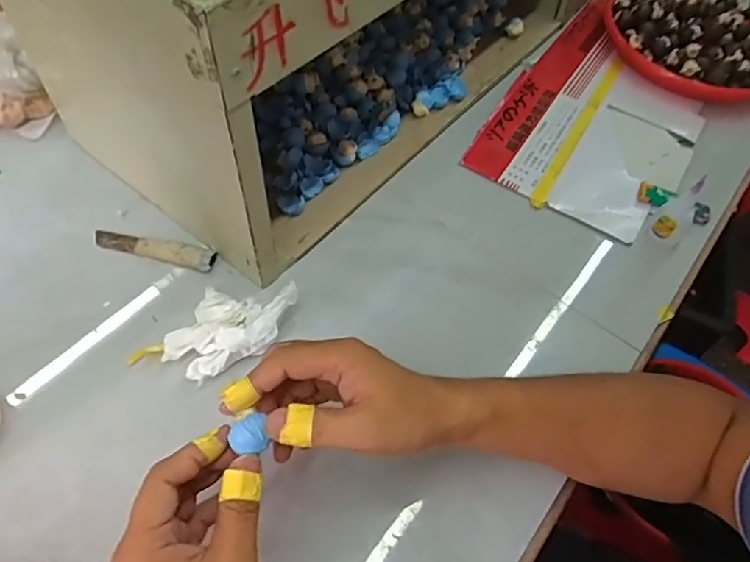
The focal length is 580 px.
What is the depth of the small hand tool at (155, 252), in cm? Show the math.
Edges: (94, 233), (214, 262)
Real size across the view ≈ 11.7 cm
Size in the image = √((214 - 94)² + (262 - 233)²) = 123 px
Distance = focal length × real size / size in the image = 580 × 11.7 / 123 = 55.2 cm
